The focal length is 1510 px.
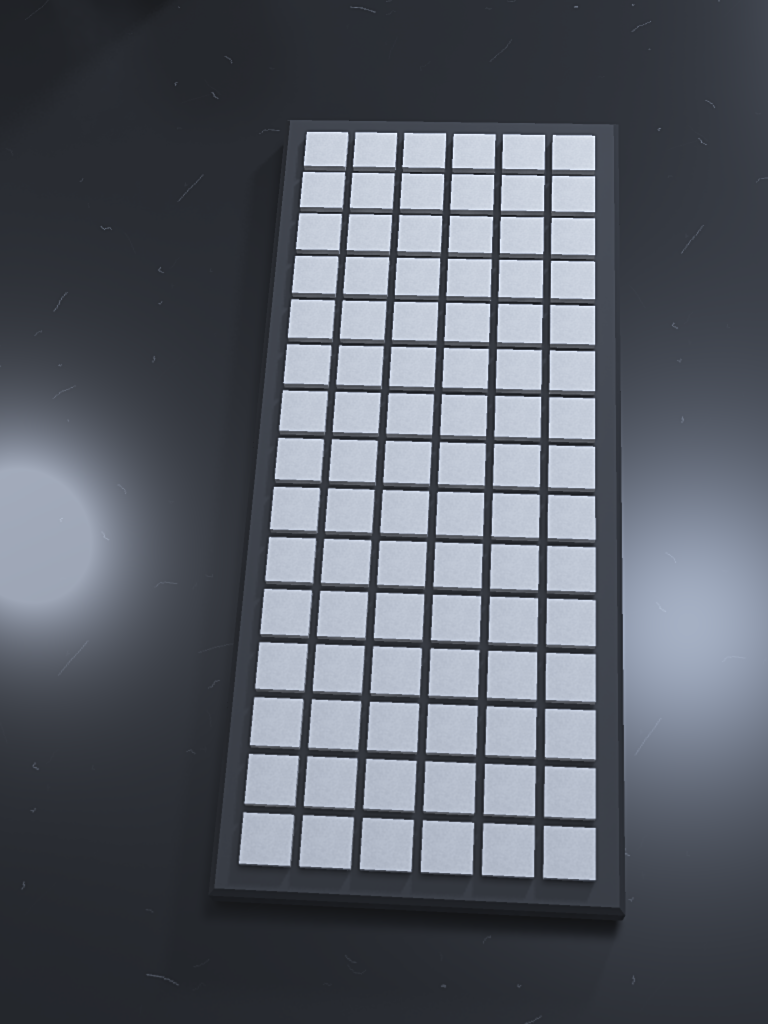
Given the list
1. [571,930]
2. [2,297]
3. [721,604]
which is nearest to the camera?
[571,930]

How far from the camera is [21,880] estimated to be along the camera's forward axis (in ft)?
1.613

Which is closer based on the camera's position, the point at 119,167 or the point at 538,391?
the point at 538,391

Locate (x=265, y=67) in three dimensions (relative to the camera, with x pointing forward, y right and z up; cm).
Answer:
(62.2, -4.9, 18.3)

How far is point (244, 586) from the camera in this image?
0.515 metres

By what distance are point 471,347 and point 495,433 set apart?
38 millimetres

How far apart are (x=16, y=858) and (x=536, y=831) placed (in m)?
0.170

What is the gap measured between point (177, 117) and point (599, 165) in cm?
17.2

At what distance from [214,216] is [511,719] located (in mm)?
237

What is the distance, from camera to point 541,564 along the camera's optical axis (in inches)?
20.18

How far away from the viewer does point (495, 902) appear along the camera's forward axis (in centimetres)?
46.8

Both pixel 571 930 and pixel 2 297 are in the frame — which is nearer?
pixel 571 930

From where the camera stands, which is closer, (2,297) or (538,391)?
(538,391)

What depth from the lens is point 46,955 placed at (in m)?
0.482

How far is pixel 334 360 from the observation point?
0.549 metres

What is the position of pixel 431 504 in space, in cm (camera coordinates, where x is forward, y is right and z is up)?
(52.3, 1.6, 0.3)

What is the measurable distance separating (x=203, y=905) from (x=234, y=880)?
1.9cm

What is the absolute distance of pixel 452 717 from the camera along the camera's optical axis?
48.9cm

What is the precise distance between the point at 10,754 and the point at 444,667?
14.9 centimetres

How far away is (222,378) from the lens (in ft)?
1.850

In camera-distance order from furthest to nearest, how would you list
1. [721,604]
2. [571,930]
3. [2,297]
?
[2,297] → [721,604] → [571,930]

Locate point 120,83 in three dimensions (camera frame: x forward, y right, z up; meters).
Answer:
(0.623, -0.109, 0.176)

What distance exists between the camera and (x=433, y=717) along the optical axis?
49.0cm
